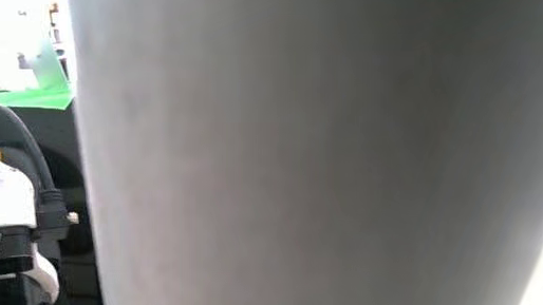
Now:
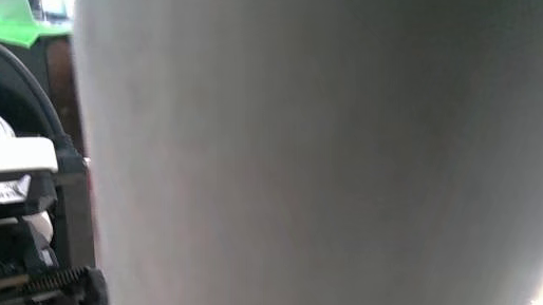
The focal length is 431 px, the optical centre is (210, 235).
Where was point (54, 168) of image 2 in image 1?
[32, 224]
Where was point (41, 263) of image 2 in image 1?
out of view
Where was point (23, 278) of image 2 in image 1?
out of view
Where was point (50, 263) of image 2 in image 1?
out of view
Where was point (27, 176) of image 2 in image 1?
out of view
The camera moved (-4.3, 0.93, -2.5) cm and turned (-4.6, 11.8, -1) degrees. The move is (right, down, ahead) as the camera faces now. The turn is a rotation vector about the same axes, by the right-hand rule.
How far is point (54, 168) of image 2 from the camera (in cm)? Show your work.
Same point in image 1: (32, 224)
Lens distortion: small
Without the rotation = (32, 224) rotated by (4.6, -11.8, 1) degrees = (-84, 181)
Disparity in x = -84 - 54 = -138 px
Pixels from centre = -84 - 210 = -294 px
Depth = (focal length * move right - pixels from centre * move ahead) / disparity = (431 * (-4.3) - (-294) * (-2.5)) / (-138) = (-1853.3 - 735) / (-138) = -2588.3 / (-138) = 18.8 cm
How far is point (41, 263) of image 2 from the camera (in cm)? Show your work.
Same point in image 1: out of view, so can't triangulate
Depth ~ 20.5 cm
